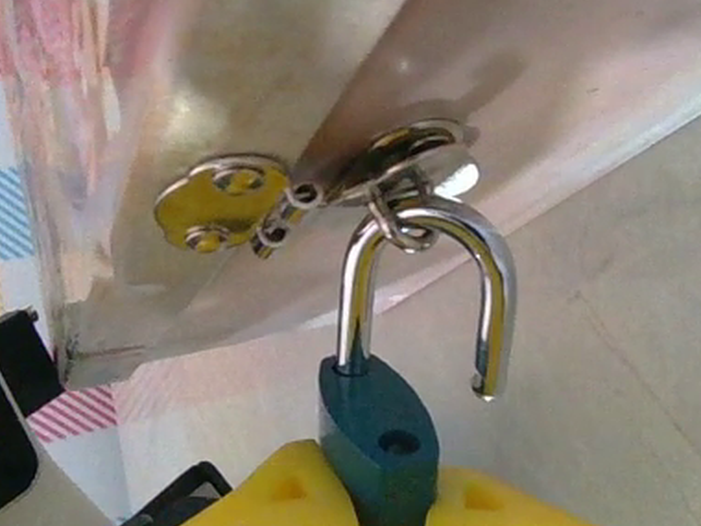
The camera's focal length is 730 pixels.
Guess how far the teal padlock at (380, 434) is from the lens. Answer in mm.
81 mm
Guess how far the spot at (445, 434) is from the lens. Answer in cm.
18.5 cm
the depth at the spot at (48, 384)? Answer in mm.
170 mm
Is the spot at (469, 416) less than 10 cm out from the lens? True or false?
False
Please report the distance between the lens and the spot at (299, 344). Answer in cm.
26.1 cm
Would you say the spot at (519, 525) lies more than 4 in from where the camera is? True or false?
False
